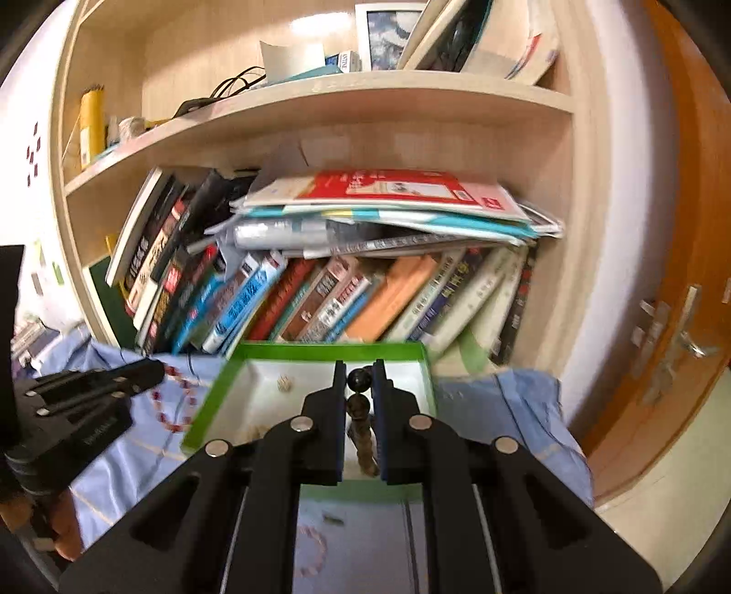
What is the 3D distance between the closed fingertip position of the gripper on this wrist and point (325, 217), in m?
0.17

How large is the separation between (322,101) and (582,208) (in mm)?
292

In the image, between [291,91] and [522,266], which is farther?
[522,266]

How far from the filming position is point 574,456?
22.8 cm

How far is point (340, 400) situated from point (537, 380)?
12.78 inches

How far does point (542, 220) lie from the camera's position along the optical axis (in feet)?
0.88

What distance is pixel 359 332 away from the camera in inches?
15.75

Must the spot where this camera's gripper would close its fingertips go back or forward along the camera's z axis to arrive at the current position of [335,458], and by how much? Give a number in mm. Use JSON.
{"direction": "back", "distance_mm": 61}

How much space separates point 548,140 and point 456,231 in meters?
0.19

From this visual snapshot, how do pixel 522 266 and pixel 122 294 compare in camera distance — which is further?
pixel 122 294

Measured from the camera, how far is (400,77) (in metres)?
0.19

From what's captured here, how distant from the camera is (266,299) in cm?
37.2

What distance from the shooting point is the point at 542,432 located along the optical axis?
0.911ft

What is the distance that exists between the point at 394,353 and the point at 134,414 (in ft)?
1.49

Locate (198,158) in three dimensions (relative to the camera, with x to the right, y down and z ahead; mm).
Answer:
(-331, -283, 449)

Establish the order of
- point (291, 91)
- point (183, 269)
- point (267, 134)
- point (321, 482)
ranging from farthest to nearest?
point (267, 134)
point (183, 269)
point (291, 91)
point (321, 482)

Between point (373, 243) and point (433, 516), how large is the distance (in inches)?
10.52

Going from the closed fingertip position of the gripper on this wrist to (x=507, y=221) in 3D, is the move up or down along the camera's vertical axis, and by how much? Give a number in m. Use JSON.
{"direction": "up", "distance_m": 0.112}

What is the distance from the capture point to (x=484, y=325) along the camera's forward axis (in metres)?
0.38

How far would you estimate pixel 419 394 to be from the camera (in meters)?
0.37

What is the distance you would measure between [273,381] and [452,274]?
31.0cm

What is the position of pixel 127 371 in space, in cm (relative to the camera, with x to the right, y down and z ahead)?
(-15.3, 4.8, 13.2)

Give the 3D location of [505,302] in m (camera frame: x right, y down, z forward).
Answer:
(0.195, 0.006, 0.347)

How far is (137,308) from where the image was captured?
1.294 ft

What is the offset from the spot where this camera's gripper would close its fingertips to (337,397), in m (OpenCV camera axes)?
(-0.009, -0.002, -0.036)

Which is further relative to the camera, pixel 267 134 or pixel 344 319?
pixel 267 134

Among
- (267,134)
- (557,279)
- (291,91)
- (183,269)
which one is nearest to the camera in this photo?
(291,91)
